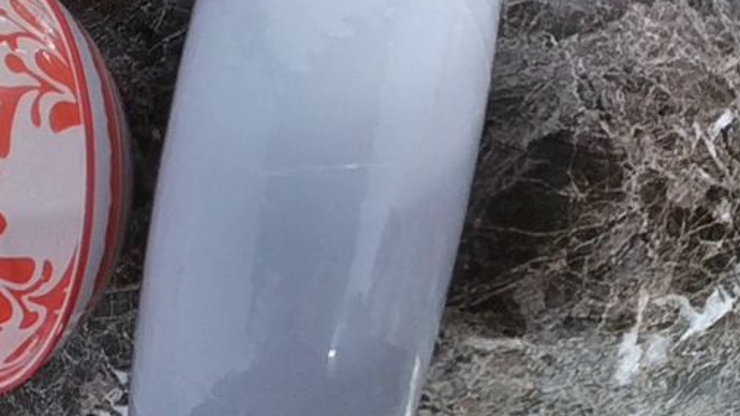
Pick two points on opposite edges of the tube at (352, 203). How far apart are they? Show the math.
Physical size ~ 5.2 cm
Edges: (162, 169), (462, 223)
Size in pixels = sqrt((462 - 162)**2 + (223 - 169)**2) = 305 px
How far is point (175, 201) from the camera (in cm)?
8.1
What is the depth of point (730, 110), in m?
0.111
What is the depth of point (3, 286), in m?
0.142
